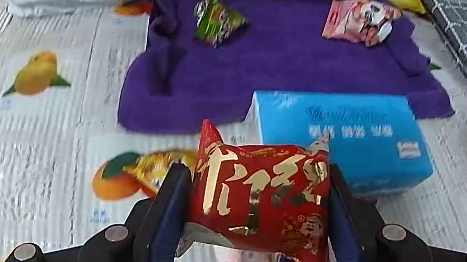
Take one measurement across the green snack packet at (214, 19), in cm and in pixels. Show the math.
Actual size: about 5.0 cm
Edges: (194, 34), (231, 8)
Size in the image = sqrt((231 - 194)^2 + (34 - 8)^2) = 45 px
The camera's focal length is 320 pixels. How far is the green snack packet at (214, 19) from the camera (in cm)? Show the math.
Distance from the camera = focal length * actual size / size in the image = 320 * 5.0 / 45 = 35.6 cm
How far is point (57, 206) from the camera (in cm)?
22.4
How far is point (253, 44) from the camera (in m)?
0.383
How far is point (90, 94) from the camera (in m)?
0.302
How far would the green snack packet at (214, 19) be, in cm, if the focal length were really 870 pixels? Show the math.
Distance from the camera = focal length * actual size / size in the image = 870 * 5.0 / 45 = 96.7 cm
